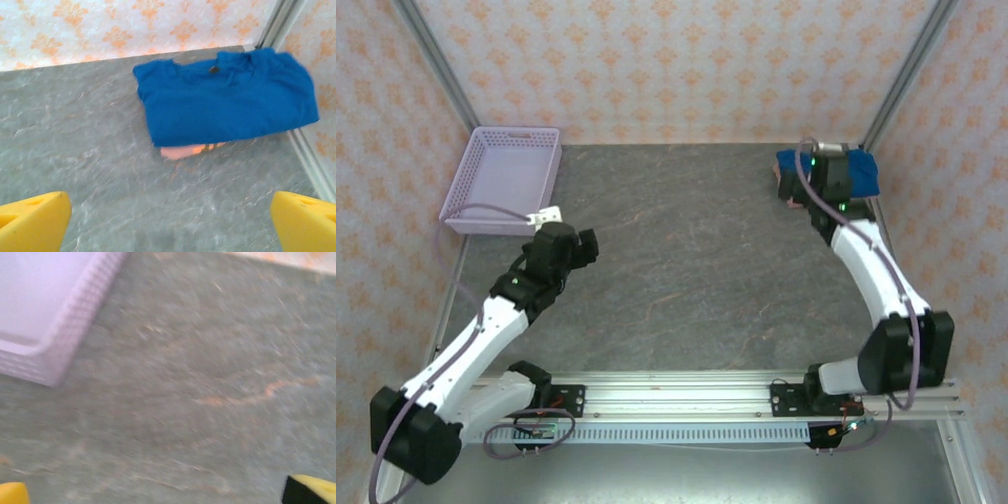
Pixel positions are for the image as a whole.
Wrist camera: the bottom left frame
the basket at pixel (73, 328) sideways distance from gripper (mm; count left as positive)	94
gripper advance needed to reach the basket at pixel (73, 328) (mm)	235
